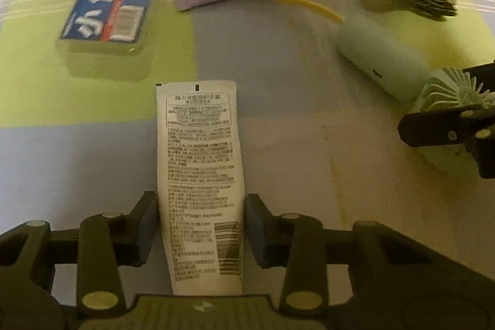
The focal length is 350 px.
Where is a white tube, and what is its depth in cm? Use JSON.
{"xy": [199, 165], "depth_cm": 16.1}
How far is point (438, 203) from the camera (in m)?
0.175
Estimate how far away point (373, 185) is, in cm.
18.2
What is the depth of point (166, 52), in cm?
22.1
